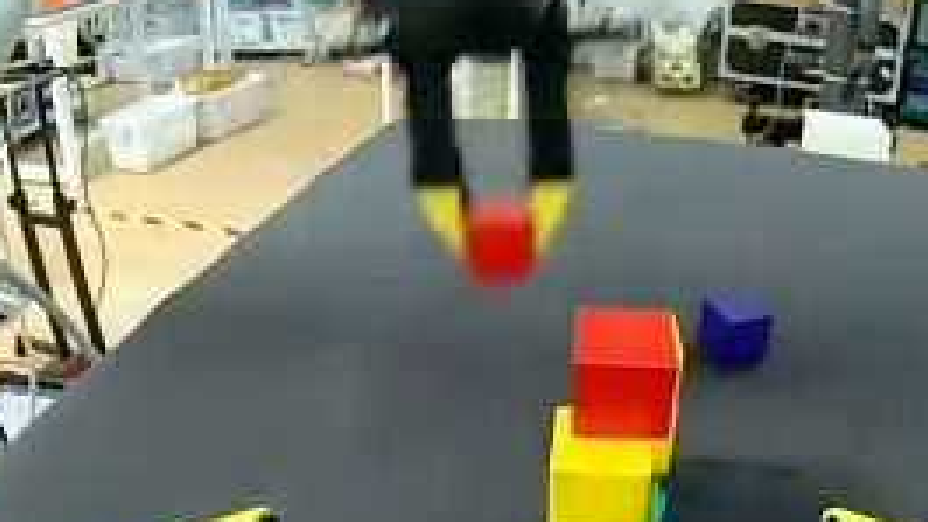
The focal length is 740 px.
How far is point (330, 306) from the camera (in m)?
0.449
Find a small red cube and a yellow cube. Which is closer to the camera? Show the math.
Small red cube: at (502, 243), depth: about 33.1 cm
Yellow cube: at (597, 478), depth: about 21.1 cm
Depths: 21.1 < 33.1
Closer: yellow cube
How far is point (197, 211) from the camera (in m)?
2.462
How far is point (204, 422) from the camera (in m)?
0.341
